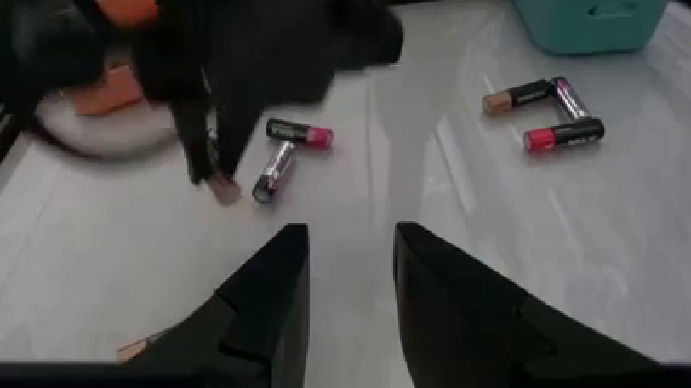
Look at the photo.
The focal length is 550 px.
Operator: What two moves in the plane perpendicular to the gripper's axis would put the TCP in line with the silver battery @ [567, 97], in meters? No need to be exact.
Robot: 0.18 meters to the right, then 0.04 meters down
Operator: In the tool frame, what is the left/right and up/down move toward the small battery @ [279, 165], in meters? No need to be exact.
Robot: 0.02 meters to the left, then 0.08 meters down
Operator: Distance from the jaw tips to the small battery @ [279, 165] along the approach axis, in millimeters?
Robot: 246 millimeters
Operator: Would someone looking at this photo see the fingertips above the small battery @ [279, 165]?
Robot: no
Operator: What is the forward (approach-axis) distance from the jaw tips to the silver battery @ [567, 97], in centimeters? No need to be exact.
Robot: 28 centimeters
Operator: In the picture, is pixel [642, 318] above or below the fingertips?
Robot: below
